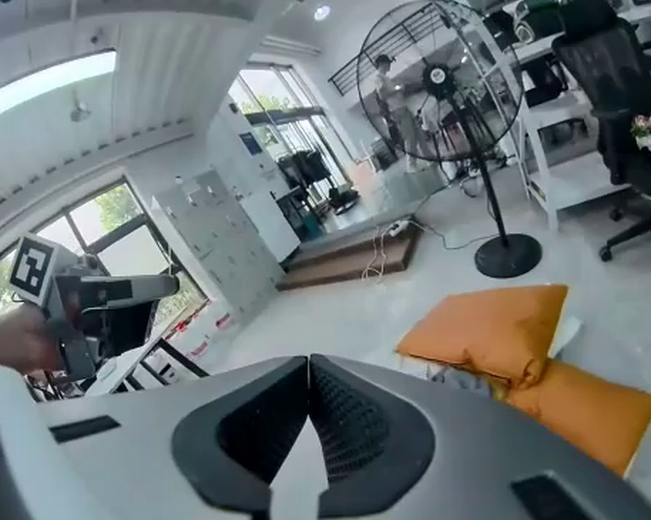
Query: Is it the case that pixel (220, 369) is closer to the camera than pixel (197, 228)?
Result: yes
Query: Depth to pixel (295, 269), please. Tell me briefly.
Result: Maybe 3.00 m.
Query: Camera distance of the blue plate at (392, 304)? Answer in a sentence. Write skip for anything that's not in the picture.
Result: skip
Query: Tell me the distance between the camera and the orange cushion at (487, 321). Tell me briefly. Write skip for anything that's not in the picture.
Result: Somewhere near 0.58 m.
